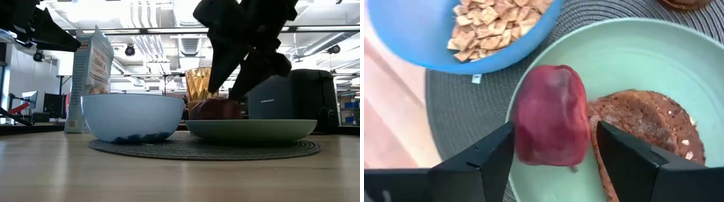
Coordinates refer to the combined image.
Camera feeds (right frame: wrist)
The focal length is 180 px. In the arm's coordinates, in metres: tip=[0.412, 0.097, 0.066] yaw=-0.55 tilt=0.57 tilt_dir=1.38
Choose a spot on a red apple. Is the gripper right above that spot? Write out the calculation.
Red apple: pixel (549, 121)
Going straight down, the gripper lands at: (561, 132)
Offset right in the picture ≈ -0.008 m
Offset up in the picture ≈ 0.007 m
Picture right, in the arm's axes = (cos(yaw), sin(yaw)) = (cos(-0.55), sin(-0.55)) = (0.853, -0.523)
Picture up, in the arm's axes = (-sin(yaw), cos(yaw)) = (0.523, 0.853)
Move = offset right · picture right + offset up · picture up = -0.008 · (0.853, -0.523) + 0.007 · (0.523, 0.853) = (-0.003, 0.010) m
Goal = tip + move = (0.412, 0.097) + (-0.003, 0.010) = (0.409, 0.107) m
Length of the move = √((-0.003)² + 0.010²) = 0.010 m
Lined up (within 0.02 m)? 0.010 < 0.02, so yes
